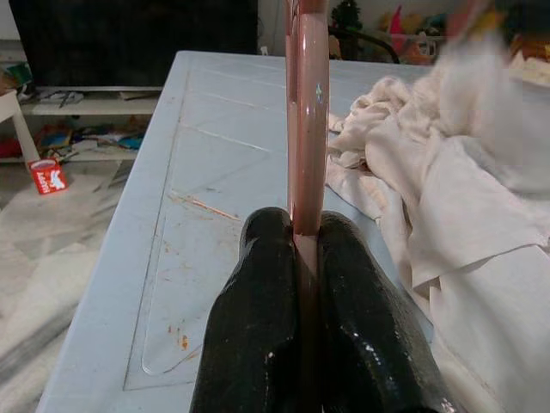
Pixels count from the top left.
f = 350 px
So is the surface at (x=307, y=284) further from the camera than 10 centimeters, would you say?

No.

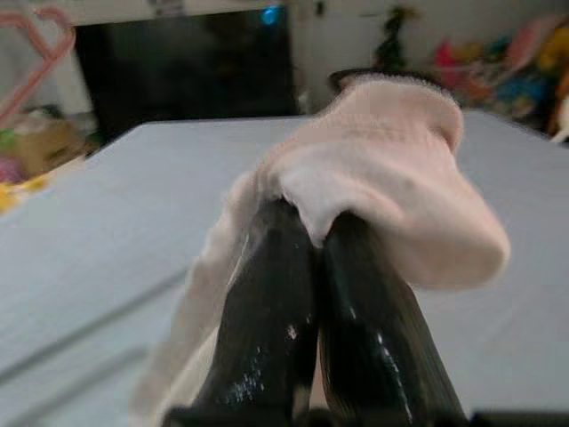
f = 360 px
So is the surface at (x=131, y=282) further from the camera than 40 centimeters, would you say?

No.

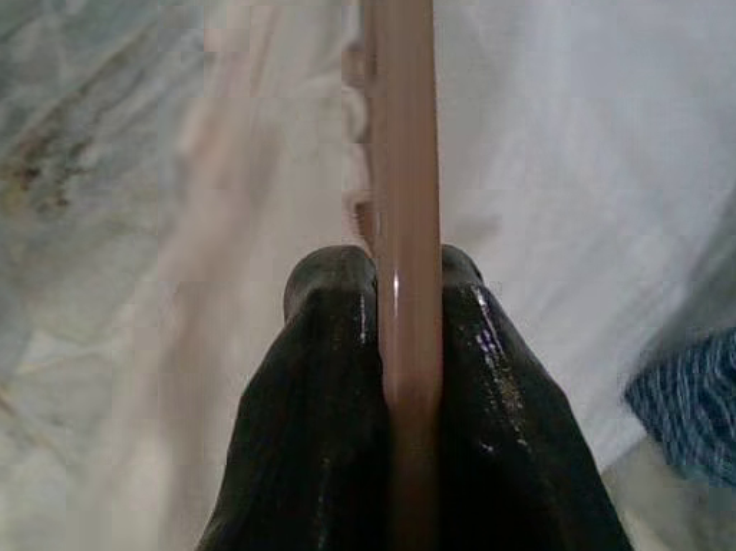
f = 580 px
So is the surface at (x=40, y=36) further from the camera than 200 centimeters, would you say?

No.

